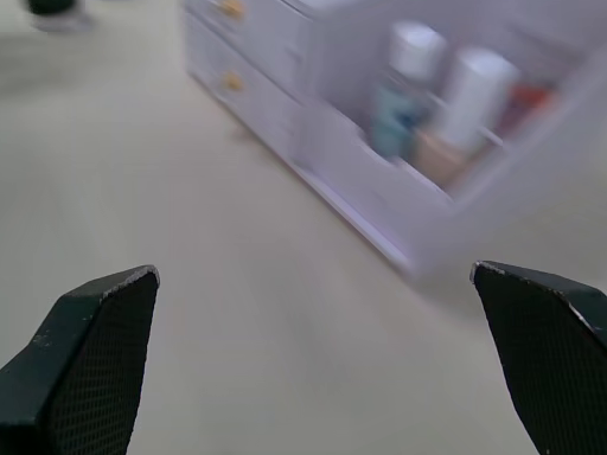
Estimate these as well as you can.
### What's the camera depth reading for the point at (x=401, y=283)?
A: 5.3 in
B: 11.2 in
B: 11.2 in

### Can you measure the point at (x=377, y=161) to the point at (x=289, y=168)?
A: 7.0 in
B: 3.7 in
B: 3.7 in

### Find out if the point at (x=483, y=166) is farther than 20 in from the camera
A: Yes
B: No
B: No

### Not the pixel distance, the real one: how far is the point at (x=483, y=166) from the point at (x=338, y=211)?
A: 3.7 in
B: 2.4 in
A: 3.7 in

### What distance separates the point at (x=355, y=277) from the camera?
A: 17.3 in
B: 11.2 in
B: 11.2 in

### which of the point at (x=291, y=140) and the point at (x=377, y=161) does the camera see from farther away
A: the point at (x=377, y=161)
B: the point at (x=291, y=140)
B: the point at (x=291, y=140)

